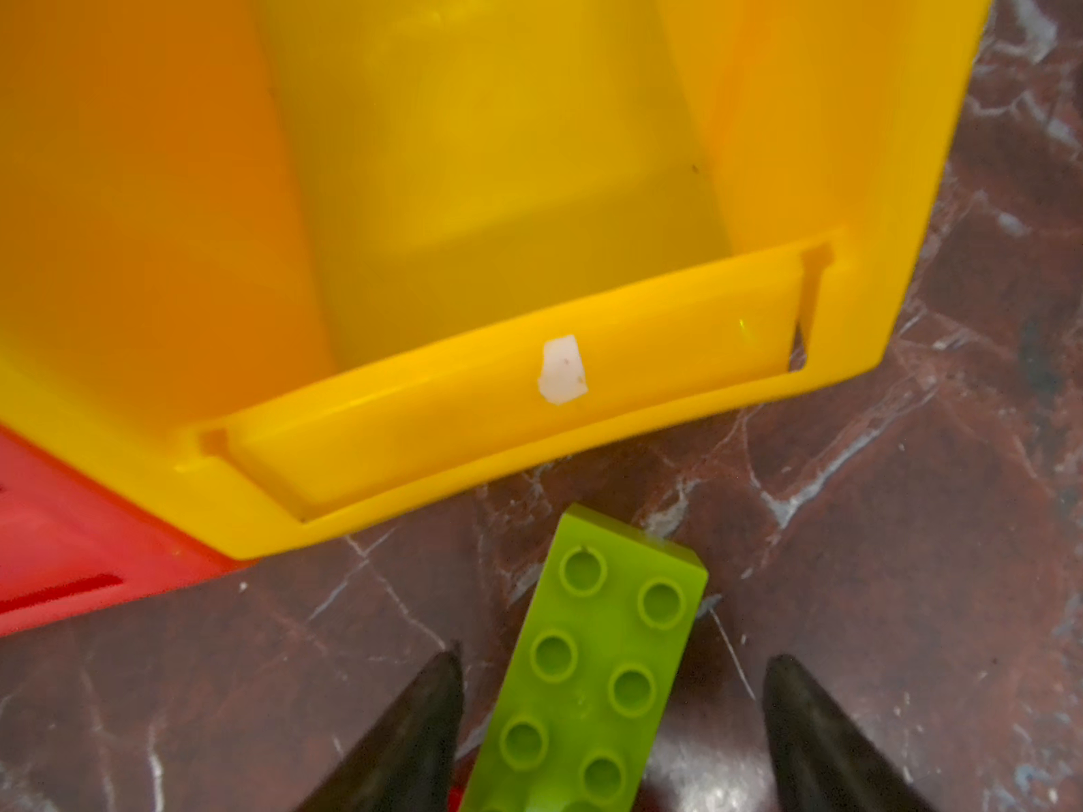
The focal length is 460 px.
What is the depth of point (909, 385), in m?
0.11
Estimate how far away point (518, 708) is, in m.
0.09
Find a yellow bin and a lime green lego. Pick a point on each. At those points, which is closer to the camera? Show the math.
Yellow bin: at (372, 251), depth ≈ 11.3 cm
Lime green lego: at (613, 611), depth ≈ 9.0 cm
Comparison: 9.0 < 11.3
Closer to the camera: lime green lego
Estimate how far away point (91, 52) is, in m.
0.07
